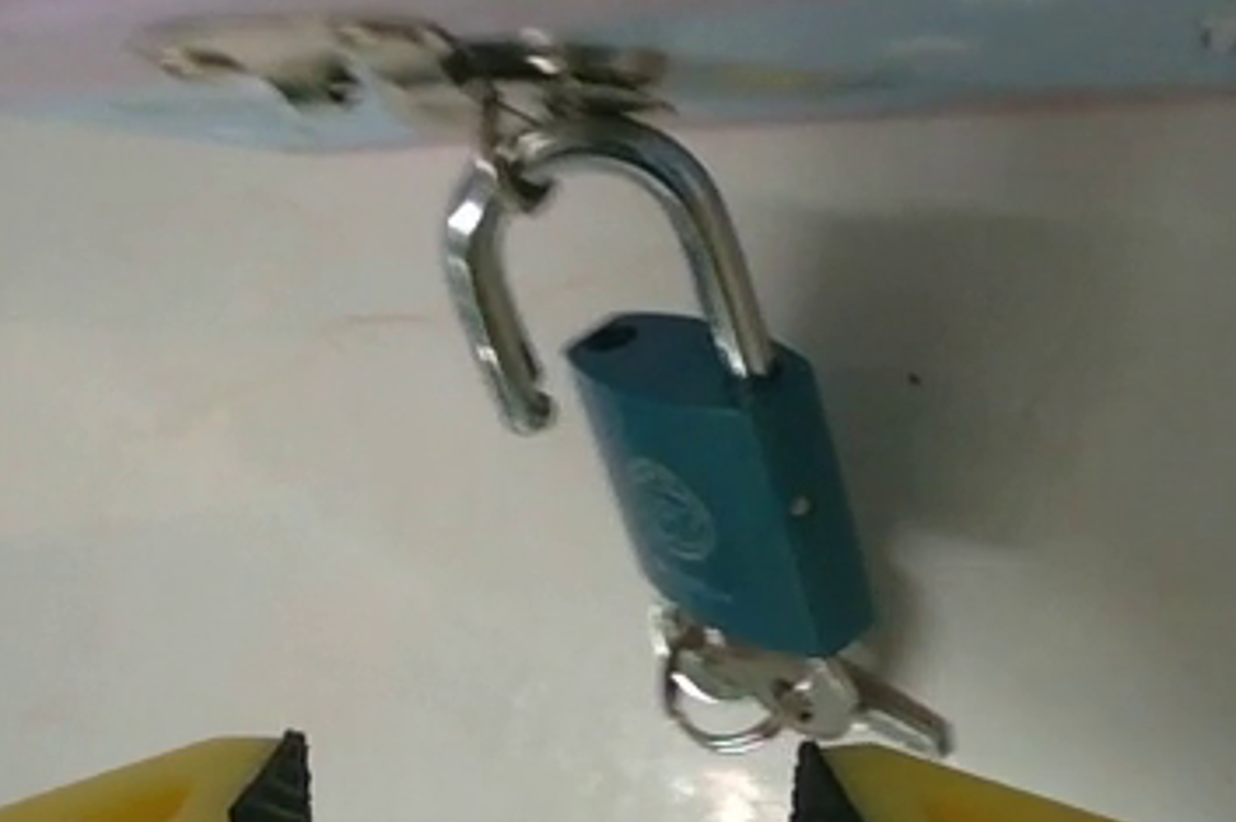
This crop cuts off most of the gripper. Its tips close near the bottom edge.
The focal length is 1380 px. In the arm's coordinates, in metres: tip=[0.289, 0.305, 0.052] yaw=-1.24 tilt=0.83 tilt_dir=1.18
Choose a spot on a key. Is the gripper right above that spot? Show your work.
Key: at (821, 701)
Spot straight below the gripper: (827, 703)
Offset right in the image ~ -0.001 m
Offset up in the image ~ -0.001 m
Image right, in the arm's axes = (cos(yaw), sin(yaw)) = (cos(-1.24), sin(-1.24)) = (0.325, -0.946)
Image up, in the arm's axes = (-sin(yaw), cos(yaw)) = (0.946, 0.325)
Move = offset right * image right + offset up * image up = -0.001 * (0.325, -0.946) + (-0.001) * (0.946, 0.325) = (-0.001, 0.001) m
Target = tip + move = (0.289, 0.305) + (-0.001, 0.001) = (0.288, 0.306) m
Length of the move = sqrt((-0.001)**2 + 0.001**2) = 0.001 m
Lined up (within 0.02 m)? 0.001 < 0.02, so yes
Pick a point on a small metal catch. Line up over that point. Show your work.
Small metal catch: at (474, 64)
Spot straight below the gripper: (827, 703)
Offset right in the image ~ 0.004 m
Offset up in the image ~ 0.048 m
Image right, in the arm's axes = (cos(yaw), sin(yaw)) = (cos(-1.24), sin(-1.24)) = (0.325, -0.946)
Image up, in the arm's axes = (-sin(yaw), cos(yaw)) = (0.946, 0.325)
Move = offset right * image right + offset up * image up = 0.004 * (0.325, -0.946) + 0.048 * (0.946, 0.325) = (0.047, 0.012) m
Target = tip + move = (0.289, 0.305) + (0.047, 0.012) = (0.336, 0.317) m
Length of the move = sqrt(0.047**2 + 0.012**2) = 0.049 m
Already lined up (within 0.02 m)? 0.049 >= 0.02, so no
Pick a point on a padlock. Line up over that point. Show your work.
Padlock: at (723, 491)
Spot straight below the gripper: (827, 703)
Offset right in the image ~ 0.001 m
Offset up in the image ~ 0.020 m
Image right, in the arm's axes = (cos(yaw), sin(yaw)) = (cos(-1.24), sin(-1.24)) = (0.325, -0.946)
Image up, in the arm's axes = (-sin(yaw), cos(yaw)) = (0.946, 0.325)
Move = offset right * image right + offset up * image up = 0.001 * (0.325, -0.946) + 0.020 * (0.946, 0.325) = (0.019, 0.006) m
Target = tip + move = (0.289, 0.305) + (0.019, 0.006) = (0.308, 0.311) m
Length of the move = sqrt(0.019**2 + 0.006**2) = 0.01992 m
Already lined up (within 0.02 m)? 0.01992 < 0.02, so yes
